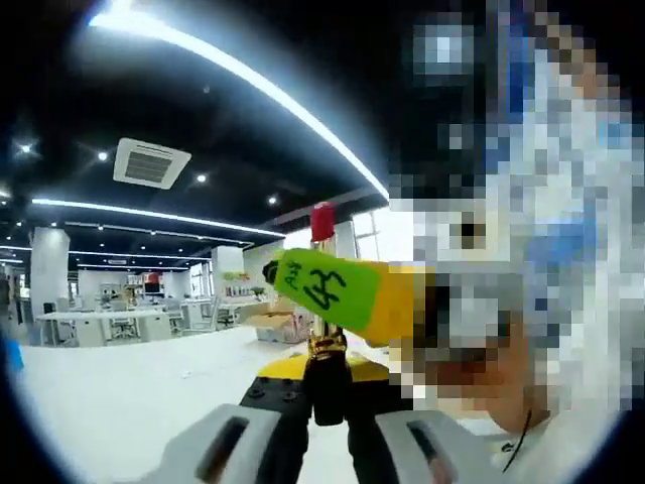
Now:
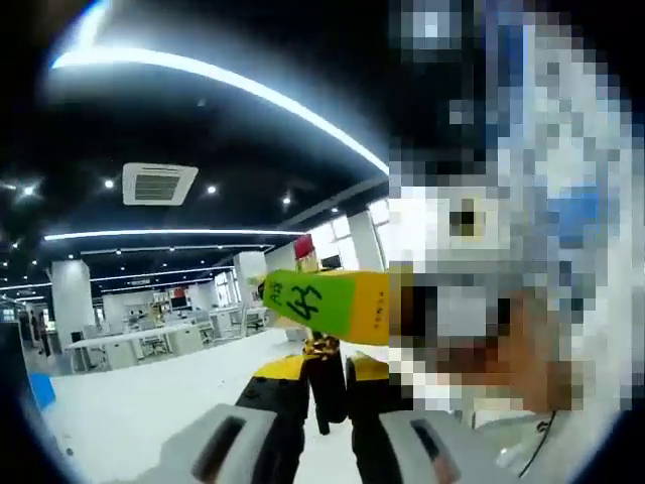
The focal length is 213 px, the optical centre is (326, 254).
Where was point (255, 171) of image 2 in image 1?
[246, 167]
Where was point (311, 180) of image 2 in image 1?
[300, 184]
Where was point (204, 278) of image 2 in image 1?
[179, 267]
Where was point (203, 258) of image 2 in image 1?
[181, 247]
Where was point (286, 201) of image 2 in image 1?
[272, 200]
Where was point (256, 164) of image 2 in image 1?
[248, 160]
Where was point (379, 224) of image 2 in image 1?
[360, 236]
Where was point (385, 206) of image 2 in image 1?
[369, 219]
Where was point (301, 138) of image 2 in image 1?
[297, 140]
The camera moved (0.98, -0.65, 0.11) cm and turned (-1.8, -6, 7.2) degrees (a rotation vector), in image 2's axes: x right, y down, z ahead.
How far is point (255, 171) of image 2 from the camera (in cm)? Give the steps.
Same point in image 1: (246, 167)
Lens distortion: too large to triangulate
Depth by eye: about 312.9 cm
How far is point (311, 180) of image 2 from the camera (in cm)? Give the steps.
Same point in image 1: (300, 184)
Lens distortion: small
Corrected for the turn = (300, 184) rotated by (1.8, 6, -7.2) degrees = (313, 180)
Shift in x = 313 - 311 = 2 px, too small to triangulate
Depth by eye: about 395.4 cm
